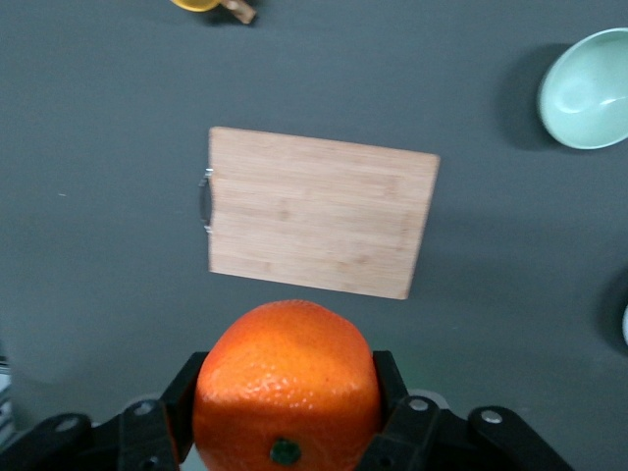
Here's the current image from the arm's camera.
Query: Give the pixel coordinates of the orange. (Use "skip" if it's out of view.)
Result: (286, 377)
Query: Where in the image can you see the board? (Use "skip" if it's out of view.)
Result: (320, 211)
